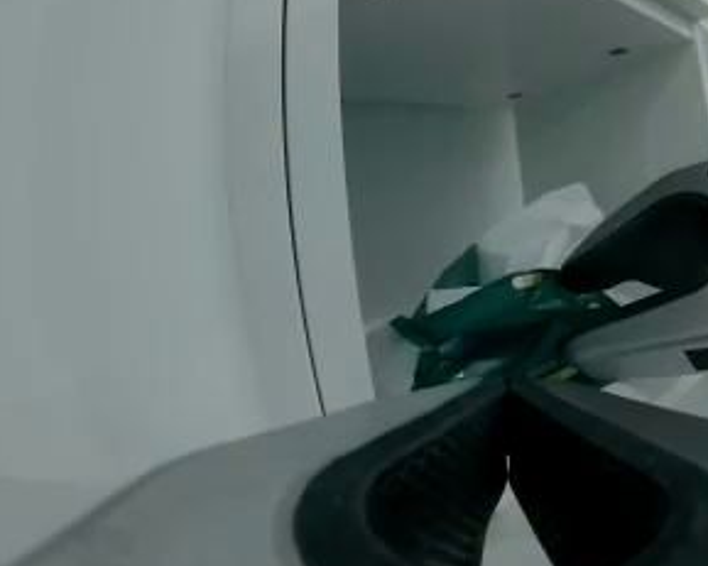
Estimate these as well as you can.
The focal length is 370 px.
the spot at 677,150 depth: 19 cm
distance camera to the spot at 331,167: 10 cm
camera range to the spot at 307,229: 10 cm
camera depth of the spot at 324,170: 10 cm
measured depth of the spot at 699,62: 15 cm
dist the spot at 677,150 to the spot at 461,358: 22 cm
